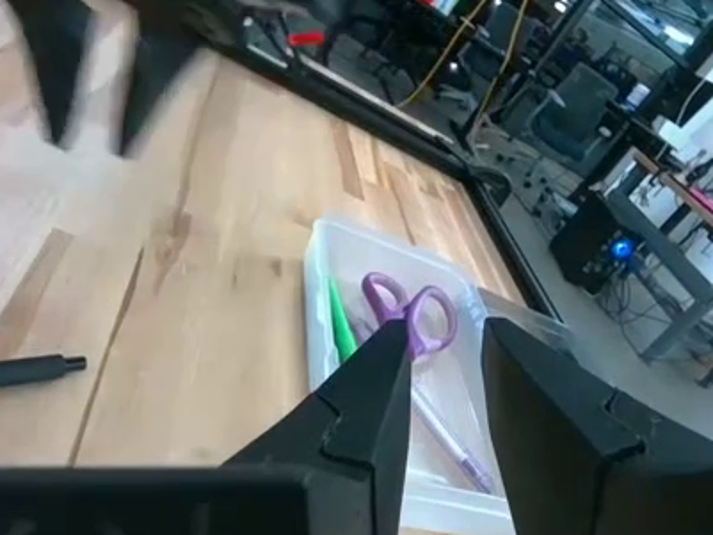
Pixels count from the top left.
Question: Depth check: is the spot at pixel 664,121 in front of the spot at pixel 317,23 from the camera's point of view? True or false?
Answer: false

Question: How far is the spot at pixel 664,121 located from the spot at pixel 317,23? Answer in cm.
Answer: 371.4

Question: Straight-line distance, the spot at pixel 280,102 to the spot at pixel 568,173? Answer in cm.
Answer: 383.5

